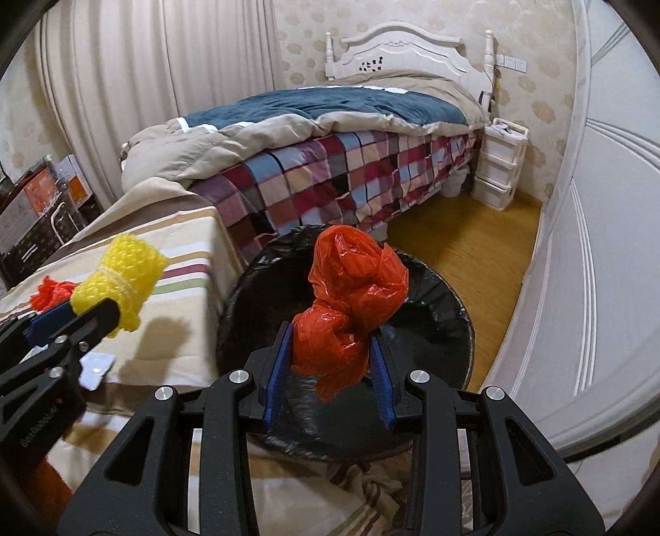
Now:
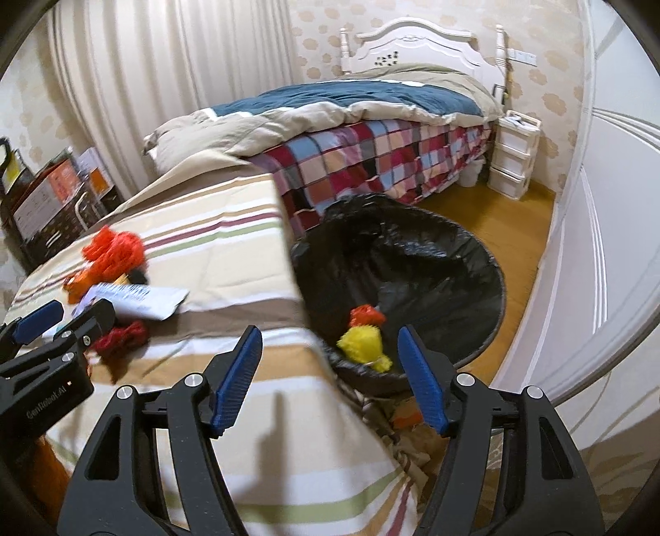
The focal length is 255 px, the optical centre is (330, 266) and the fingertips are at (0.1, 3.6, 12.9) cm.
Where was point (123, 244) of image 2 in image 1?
[62, 297]
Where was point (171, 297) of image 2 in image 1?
[98, 365]
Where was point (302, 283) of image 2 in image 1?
[245, 335]
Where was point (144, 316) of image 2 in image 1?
[77, 382]
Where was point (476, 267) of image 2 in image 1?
[443, 318]
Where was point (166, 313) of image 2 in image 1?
[93, 385]
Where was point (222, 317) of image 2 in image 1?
[140, 396]
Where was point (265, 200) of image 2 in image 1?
[199, 245]
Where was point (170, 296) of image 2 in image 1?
[97, 363]
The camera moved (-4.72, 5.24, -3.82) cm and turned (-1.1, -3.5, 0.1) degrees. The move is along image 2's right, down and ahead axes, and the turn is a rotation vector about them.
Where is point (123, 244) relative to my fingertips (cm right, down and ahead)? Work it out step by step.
In image 1: (62, 297)
Lens distortion: too large to triangulate
Depth by eye ≈ 20.2 cm
Right of the camera ≈ -21.8 cm
Down from the camera ≈ -2.2 cm
From the fingertips = (right, down, depth) − fingertips = (-21.8, -2.2, 20.2) − (0.1, 3.6, 12.9) = (-21.9, -5.8, 7.3) cm
Between the fingers? no
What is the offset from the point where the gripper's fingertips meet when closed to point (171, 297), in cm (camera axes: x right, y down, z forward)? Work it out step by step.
In image 1: (98, 365)
Lens distortion: too large to triangulate
Depth by eye ≈ 18.1 cm
Right of the camera ≈ -13.2 cm
Down from the camera ≈ 2.6 cm
From the fingertips = (right, down, depth) − fingertips = (-13.2, 2.6, 18.1) − (0.1, 3.6, 12.9) = (-13.3, -1.0, 5.2) cm
Between the fingers? no
